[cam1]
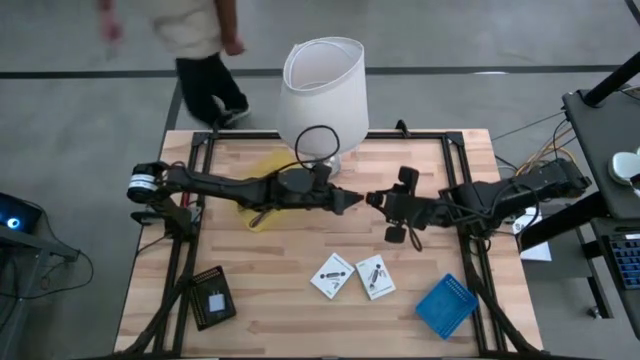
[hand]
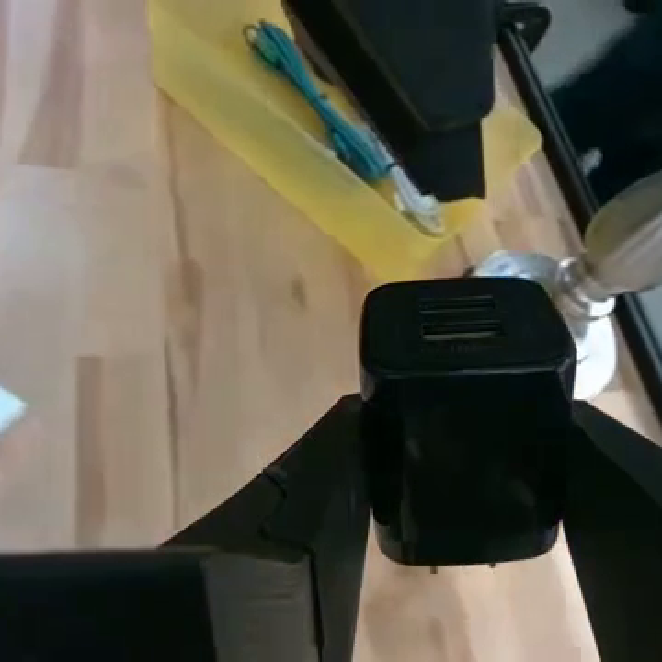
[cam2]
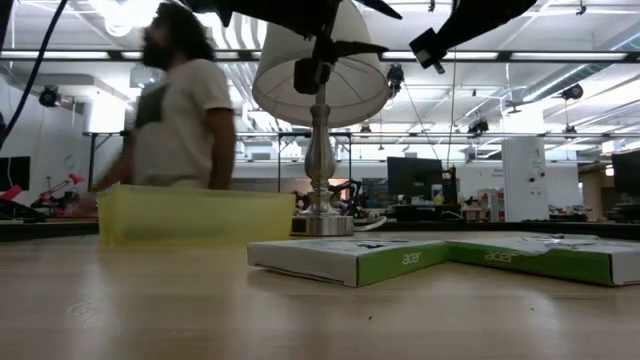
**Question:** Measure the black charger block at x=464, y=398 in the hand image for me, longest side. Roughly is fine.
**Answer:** 5 centimeters

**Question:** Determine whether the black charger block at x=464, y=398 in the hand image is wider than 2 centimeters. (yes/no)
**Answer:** yes

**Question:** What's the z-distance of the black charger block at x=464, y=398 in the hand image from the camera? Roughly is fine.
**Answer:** 9 centimeters

